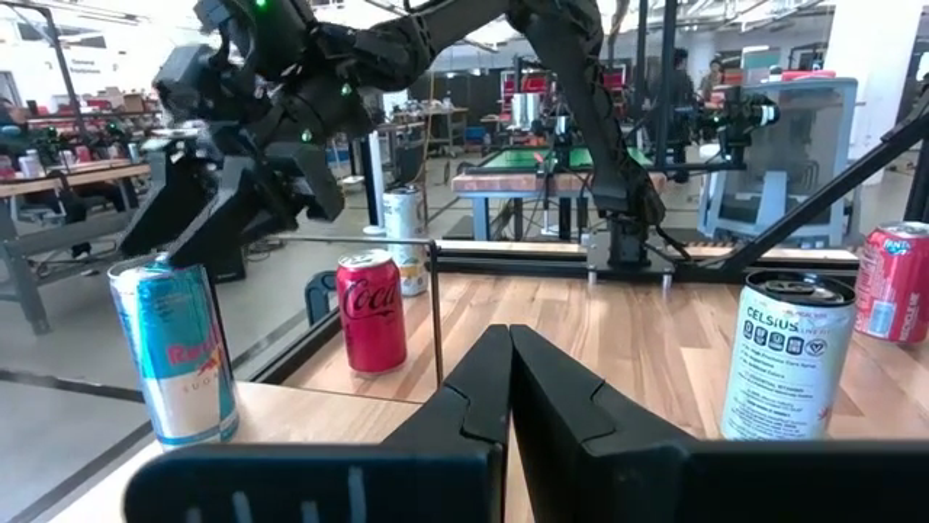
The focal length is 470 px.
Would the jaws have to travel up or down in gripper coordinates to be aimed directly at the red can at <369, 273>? It's down in the gripper's frame.
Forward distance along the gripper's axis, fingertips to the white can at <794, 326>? Looks like 13.4 cm.
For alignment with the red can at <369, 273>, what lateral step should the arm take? Probably 10.9 cm left.
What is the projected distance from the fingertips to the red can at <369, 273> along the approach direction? Looks like 34.0 cm.
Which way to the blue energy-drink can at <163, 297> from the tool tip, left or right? Hmm, left.
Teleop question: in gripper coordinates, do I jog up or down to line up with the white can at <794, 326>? You'd move down.
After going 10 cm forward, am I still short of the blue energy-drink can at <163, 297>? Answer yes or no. Yes.
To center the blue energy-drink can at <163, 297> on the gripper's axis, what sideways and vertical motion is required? It's 19.9 cm left and 6.1 cm down.
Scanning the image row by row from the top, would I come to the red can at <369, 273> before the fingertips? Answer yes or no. Yes.
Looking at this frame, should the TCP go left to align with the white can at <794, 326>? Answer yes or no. No.
